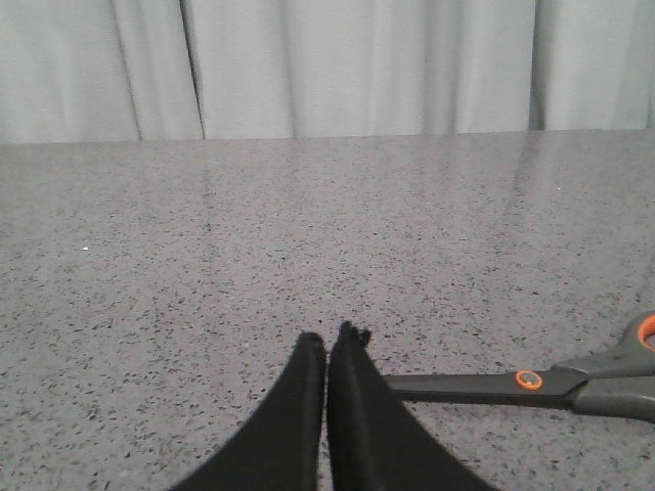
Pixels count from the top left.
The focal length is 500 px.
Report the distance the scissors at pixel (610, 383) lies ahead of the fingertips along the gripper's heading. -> 7.8 cm
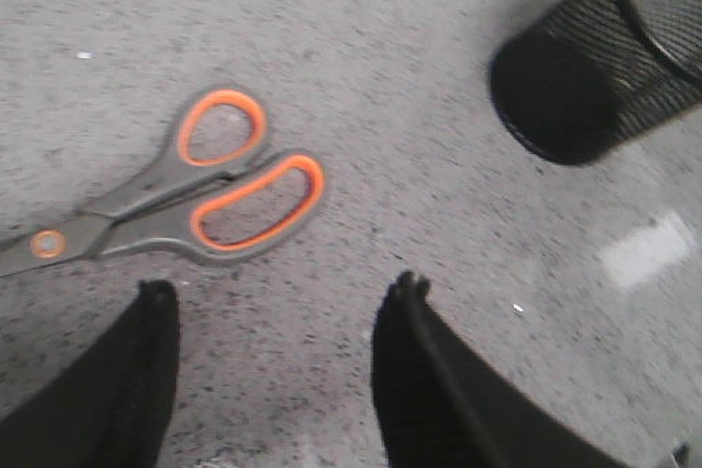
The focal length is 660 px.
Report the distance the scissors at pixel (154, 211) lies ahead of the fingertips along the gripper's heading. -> 14.9 cm
